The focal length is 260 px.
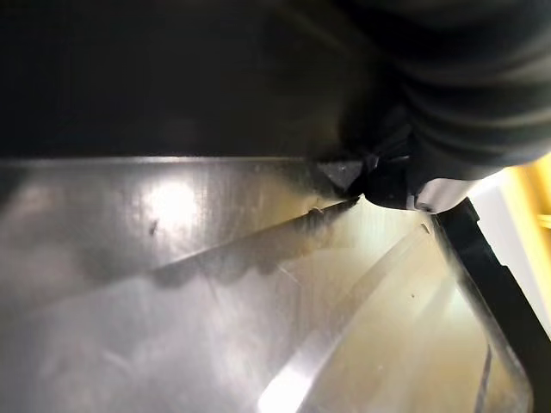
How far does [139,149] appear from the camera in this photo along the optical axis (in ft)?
0.148

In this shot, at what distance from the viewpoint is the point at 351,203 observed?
96mm

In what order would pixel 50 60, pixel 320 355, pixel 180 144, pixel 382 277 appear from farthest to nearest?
pixel 382 277 → pixel 320 355 → pixel 180 144 → pixel 50 60

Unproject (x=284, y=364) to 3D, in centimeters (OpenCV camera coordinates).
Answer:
(0.0, 3.5, 6.1)

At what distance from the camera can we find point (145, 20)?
36 millimetres

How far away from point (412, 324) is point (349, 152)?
8.2 cm

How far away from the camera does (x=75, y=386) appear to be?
0.035 metres

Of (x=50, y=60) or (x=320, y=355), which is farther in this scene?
(x=320, y=355)

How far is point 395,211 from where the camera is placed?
116mm

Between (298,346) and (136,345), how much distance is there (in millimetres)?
39

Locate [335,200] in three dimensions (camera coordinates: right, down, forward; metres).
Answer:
(0.018, -0.005, 0.091)

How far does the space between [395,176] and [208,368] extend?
0.069 m

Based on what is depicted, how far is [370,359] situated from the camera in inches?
3.47

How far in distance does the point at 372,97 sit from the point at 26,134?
0.058 m

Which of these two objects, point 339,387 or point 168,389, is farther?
point 339,387

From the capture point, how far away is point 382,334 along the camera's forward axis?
95mm

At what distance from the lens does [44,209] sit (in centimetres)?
3.5

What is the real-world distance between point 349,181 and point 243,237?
0.155ft

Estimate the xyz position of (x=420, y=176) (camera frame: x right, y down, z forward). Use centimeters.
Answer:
(3.2, -0.9, 6.1)

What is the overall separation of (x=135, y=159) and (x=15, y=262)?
0.021 meters

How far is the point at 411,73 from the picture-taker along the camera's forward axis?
0.132 feet

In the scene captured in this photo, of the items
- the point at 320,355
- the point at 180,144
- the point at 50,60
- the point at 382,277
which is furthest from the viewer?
the point at 382,277

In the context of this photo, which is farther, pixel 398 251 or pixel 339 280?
pixel 398 251
